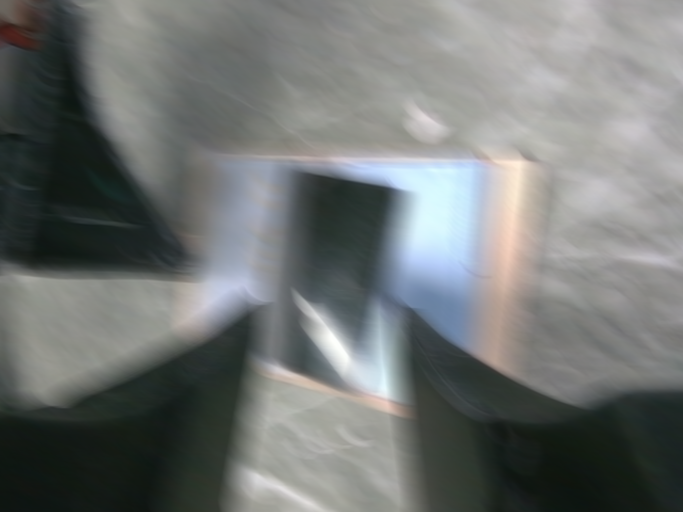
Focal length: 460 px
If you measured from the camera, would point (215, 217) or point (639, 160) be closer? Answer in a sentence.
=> Pretty sure it's point (639, 160).
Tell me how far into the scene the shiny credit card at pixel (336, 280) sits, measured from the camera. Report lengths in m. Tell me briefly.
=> 0.192 metres or so.
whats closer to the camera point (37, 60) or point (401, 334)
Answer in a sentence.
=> Point (401, 334) is the nearer one.
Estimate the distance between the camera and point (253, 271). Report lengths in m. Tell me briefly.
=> Maybe 0.210 metres.
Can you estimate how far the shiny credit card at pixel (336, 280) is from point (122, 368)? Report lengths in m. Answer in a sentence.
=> It's about 0.154 metres.
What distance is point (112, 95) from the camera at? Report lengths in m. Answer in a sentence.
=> It's roughly 0.273 metres from the lens.
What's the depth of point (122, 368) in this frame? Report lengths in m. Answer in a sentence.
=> I'd estimate 0.266 metres.
